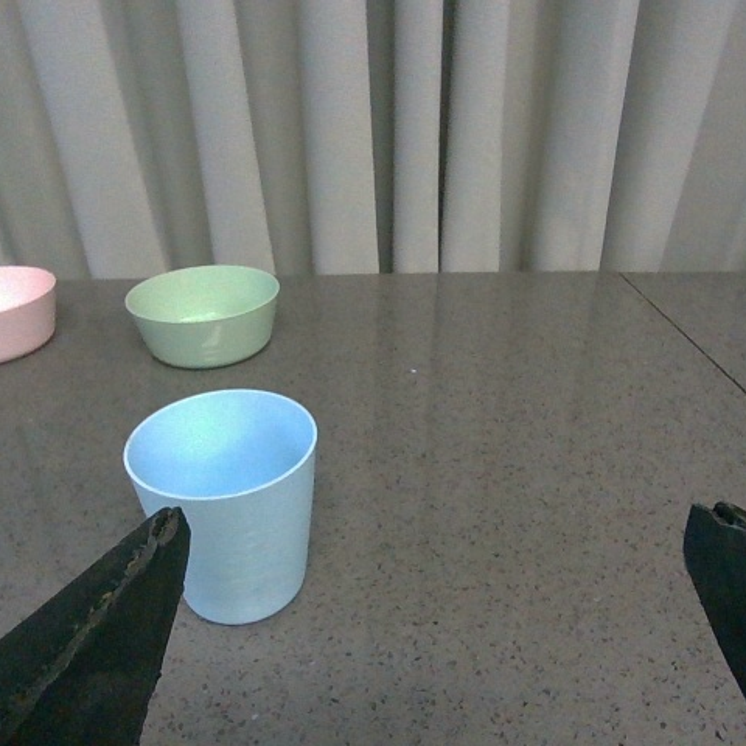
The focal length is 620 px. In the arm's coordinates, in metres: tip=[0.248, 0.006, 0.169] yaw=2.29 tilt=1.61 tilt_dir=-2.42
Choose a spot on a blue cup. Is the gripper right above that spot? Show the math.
Blue cup: pixel (226, 457)
Where the gripper would land: below the picture
Offset right in the picture ≈ -0.080 m
Offset up in the picture ≈ 0.163 m
Picture right, in the arm's axes = (cos(yaw), sin(yaw)) = (cos(2.29), sin(2.29)) = (-0.659, 0.752)
Picture up, in the arm's axes = (-sin(yaw), cos(yaw)) = (-0.752, -0.659)
Move = offset right × picture right + offset up × picture up = -0.080 × (-0.659, 0.752) + 0.163 × (-0.752, -0.659) = (-0.070, -0.168) m
New position = tip + move = (0.248, 0.006) + (-0.070, -0.168) = (0.178, -0.162) m
Distance to move = √((-0.070)² + (-0.168)²) = 0.182 m
Lined up (within 0.02 m)? 0.182 ≥ 0.02, so no
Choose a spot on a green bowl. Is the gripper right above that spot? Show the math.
Green bowl: pixel (185, 330)
Where the gripper would land: below the picture
Offset right in the picture ≈ -0.145 m
Offset up in the picture ≈ 0.329 m
Picture right, in the arm's axes = (cos(yaw), sin(yaw)) = (cos(2.29), sin(2.29)) = (-0.659, 0.752)
Picture up, in the arm's axes = (-sin(yaw), cos(yaw)) = (-0.752, -0.659)
Move = offset right × picture right + offset up × picture up = -0.145 × (-0.659, 0.752) + 0.329 × (-0.752, -0.659) = (-0.152, -0.326) m
New position = tip + move = (0.248, 0.006) + (-0.152, -0.326) = (0.096, -0.320) m
Distance to move = √((-0.152)² + (-0.326)²) = 0.360 m
Lined up (within 0.02 m)? 0.360 ≥ 0.02, so no
